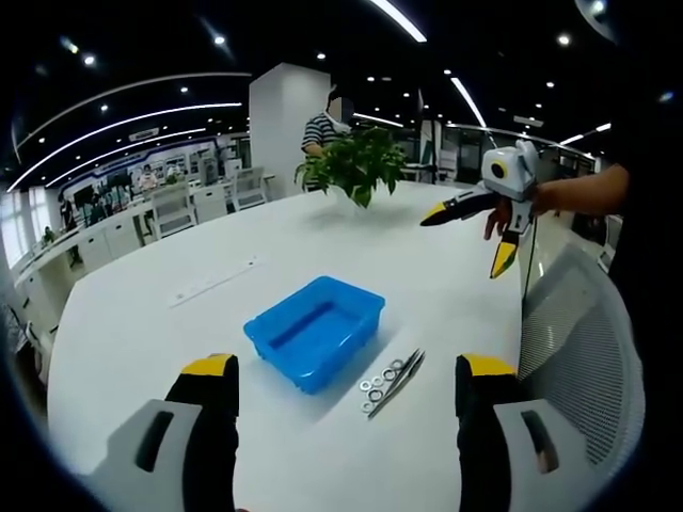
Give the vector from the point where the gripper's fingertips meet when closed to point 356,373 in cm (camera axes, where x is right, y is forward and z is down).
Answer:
(1.0, 14.4, 9.0)

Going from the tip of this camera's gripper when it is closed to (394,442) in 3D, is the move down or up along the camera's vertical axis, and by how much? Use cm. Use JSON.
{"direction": "down", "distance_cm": 13.2}

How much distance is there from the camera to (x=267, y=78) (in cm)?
265.2

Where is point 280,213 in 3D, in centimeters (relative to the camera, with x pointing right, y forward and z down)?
(-29.4, 95.9, -19.3)

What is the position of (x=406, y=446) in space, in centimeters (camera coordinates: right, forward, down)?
(6.1, 16.5, 19.4)

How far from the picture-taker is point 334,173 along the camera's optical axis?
0.736m

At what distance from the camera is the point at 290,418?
19.9cm

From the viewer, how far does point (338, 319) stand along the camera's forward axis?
1.155 feet

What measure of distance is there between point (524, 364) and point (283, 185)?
3.461 meters

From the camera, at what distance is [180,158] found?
422.7cm

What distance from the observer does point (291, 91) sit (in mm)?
2702

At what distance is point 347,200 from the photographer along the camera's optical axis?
82.8 centimetres

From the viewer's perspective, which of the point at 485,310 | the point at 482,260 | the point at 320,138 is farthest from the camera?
the point at 320,138

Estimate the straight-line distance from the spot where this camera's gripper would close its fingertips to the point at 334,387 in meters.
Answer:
0.161

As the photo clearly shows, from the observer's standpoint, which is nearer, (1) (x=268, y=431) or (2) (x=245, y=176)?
(1) (x=268, y=431)

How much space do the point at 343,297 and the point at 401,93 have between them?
17.501 ft

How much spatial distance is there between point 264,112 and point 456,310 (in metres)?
3.875

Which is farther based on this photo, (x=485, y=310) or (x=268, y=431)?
(x=485, y=310)

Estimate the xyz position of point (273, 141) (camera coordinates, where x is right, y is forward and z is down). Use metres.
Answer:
(-1.121, 3.028, -1.793)

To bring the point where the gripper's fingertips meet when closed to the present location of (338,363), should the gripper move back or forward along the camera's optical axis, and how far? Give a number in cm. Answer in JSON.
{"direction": "forward", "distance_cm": 14.0}

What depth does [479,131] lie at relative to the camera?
443.4cm

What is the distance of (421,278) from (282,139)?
3.265 meters

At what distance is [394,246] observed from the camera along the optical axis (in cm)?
61.0

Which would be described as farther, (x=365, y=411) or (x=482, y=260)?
(x=482, y=260)

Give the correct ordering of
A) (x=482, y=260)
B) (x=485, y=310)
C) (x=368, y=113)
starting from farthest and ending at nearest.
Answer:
(x=368, y=113), (x=482, y=260), (x=485, y=310)

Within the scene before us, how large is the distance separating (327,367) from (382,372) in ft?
0.251

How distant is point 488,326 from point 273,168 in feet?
11.674
